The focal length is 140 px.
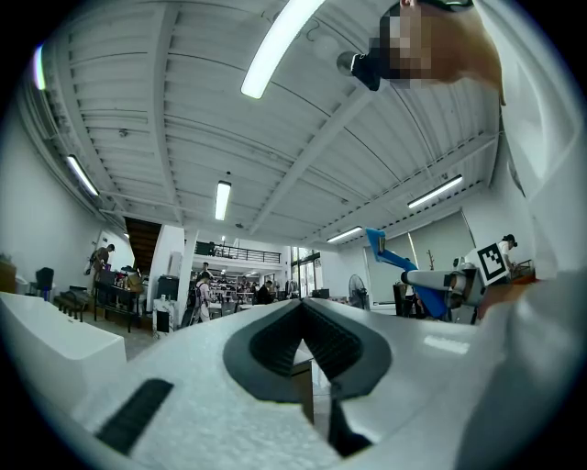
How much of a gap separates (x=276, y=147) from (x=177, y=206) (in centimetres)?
247.3

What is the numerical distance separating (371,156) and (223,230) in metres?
3.879

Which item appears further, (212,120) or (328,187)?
(328,187)

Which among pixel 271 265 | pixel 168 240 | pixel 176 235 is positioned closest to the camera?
pixel 168 240

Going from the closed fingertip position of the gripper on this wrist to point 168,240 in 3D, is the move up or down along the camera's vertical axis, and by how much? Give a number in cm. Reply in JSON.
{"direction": "down", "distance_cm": 17.6}

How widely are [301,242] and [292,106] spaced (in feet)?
13.395

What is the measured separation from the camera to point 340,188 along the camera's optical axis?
2465 mm

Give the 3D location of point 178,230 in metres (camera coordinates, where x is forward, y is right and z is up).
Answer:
(3.818, -3.986, 0.079)

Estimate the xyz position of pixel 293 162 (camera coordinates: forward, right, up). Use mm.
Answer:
(1909, -43, 1038)

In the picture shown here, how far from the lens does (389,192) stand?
2441 mm

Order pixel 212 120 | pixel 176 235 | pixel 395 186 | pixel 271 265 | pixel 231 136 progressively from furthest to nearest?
pixel 271 265 > pixel 176 235 > pixel 395 186 > pixel 231 136 > pixel 212 120

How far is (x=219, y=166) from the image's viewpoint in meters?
1.859

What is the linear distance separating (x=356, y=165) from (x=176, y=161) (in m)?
2.825

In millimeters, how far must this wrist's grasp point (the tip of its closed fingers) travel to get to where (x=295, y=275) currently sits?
5678

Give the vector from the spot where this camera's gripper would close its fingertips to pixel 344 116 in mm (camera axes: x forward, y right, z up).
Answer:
(992, 469, 1231)

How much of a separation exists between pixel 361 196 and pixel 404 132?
58.71 inches

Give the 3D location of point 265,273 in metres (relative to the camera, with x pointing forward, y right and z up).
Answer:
(5.485, -1.288, -1.644)

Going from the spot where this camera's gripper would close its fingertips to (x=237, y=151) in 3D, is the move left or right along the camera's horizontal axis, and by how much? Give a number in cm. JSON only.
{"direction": "left", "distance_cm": 82.7}

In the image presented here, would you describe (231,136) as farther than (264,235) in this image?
No

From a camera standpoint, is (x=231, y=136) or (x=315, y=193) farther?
(x=315, y=193)

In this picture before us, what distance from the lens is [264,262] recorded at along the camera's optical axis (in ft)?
17.581

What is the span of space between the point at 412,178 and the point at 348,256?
377.8 centimetres

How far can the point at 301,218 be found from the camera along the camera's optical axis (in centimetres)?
354.7

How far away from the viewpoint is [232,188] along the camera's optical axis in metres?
2.353

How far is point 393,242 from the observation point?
13.811ft

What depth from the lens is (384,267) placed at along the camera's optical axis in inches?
171.73

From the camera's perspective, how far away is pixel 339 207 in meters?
3.050
